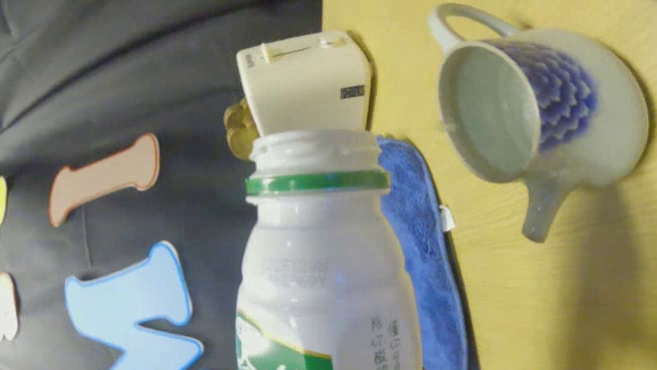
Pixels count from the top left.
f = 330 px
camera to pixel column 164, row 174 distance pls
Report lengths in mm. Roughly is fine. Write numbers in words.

Five hundred ninety-four millimetres

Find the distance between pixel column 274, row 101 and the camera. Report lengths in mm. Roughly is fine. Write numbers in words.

Three hundred eighty-nine millimetres

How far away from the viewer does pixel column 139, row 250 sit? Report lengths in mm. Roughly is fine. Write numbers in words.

Five hundred nineteen millimetres

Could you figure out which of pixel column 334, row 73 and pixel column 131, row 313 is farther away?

Pixel column 131, row 313

